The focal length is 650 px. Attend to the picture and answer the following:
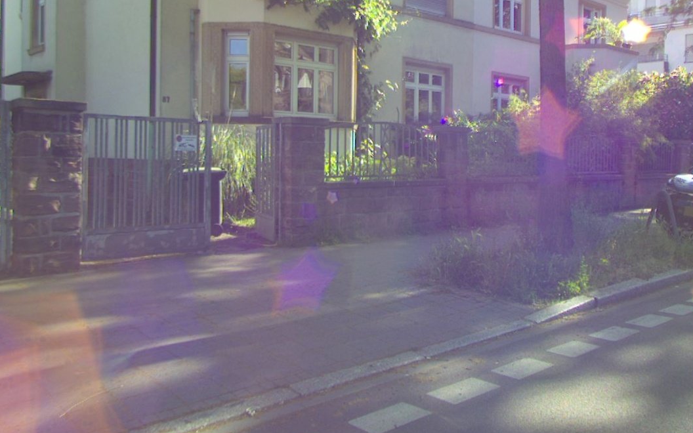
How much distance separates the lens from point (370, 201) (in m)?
10.2

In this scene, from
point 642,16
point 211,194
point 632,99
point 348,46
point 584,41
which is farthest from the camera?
point 642,16

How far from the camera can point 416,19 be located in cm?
1768

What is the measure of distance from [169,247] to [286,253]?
145 cm

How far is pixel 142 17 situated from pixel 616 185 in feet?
37.4

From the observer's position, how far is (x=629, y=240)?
335 inches

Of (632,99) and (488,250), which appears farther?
(632,99)

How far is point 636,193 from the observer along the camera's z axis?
1603cm

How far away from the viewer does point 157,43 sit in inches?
516

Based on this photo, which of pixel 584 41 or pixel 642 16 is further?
pixel 642 16

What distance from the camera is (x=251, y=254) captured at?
8.44 meters

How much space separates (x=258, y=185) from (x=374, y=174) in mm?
1988

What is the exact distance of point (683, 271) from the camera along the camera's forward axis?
26.4ft

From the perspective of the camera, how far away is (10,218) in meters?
7.34

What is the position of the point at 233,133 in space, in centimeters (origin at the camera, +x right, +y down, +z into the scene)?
(-230, -164, 1337)

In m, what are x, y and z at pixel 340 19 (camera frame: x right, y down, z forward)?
(-0.12, -4.27, 14.36)

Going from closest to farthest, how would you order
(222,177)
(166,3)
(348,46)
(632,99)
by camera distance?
1. (222,177)
2. (166,3)
3. (348,46)
4. (632,99)

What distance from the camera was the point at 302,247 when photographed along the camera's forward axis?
9.14 m

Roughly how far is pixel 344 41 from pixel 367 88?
2.26m

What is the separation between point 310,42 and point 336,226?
5763 millimetres

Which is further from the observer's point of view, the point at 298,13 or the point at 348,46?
the point at 348,46

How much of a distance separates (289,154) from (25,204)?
11.4ft

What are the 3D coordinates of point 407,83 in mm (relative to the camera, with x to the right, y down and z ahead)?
(1714, -3580, 17904)
